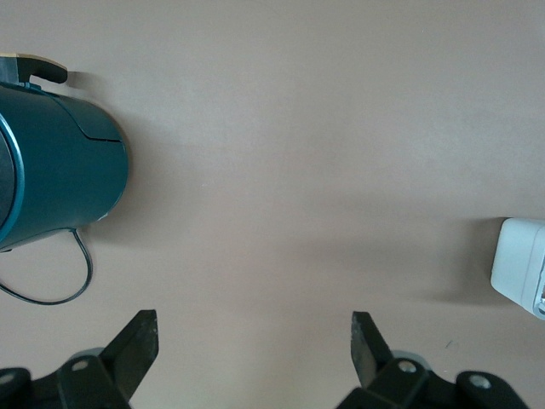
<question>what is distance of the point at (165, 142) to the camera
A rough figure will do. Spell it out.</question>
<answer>sixty centimetres</answer>
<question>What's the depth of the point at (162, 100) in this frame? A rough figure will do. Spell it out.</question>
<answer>fifty-nine centimetres</answer>
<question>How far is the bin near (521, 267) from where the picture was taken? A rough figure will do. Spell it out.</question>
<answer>fifty-four centimetres</answer>
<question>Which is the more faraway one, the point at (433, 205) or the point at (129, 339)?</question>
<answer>the point at (433, 205)</answer>
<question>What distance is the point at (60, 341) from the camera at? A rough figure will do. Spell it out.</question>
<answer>sixty-six centimetres</answer>
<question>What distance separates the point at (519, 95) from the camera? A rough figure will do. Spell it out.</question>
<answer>fifty-eight centimetres</answer>
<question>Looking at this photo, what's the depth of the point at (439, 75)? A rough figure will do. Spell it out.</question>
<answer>fifty-seven centimetres</answer>
